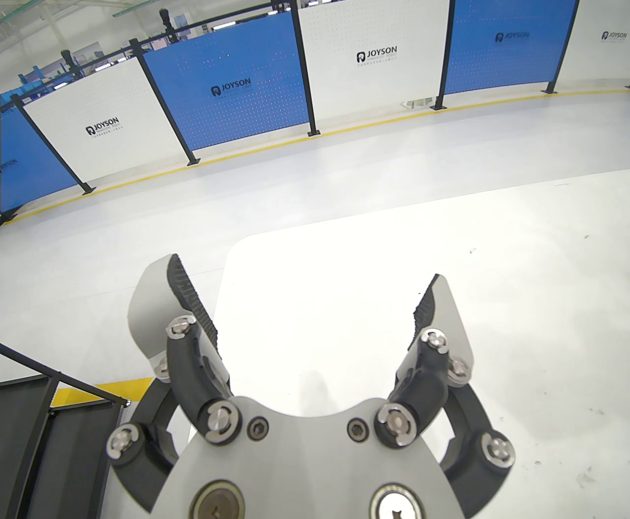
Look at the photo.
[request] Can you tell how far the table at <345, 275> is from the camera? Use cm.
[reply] I'd estimate 35.1 cm.
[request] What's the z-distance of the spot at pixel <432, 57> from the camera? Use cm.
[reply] Depth: 211.9 cm.
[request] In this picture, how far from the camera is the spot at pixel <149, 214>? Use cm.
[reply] Estimated at 195.5 cm.
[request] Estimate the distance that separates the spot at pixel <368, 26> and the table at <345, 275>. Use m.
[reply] Straight line: 2.639 m.
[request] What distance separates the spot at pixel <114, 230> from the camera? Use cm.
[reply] Estimated at 189.8 cm.
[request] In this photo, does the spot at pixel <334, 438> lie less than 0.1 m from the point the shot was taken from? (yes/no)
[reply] Yes
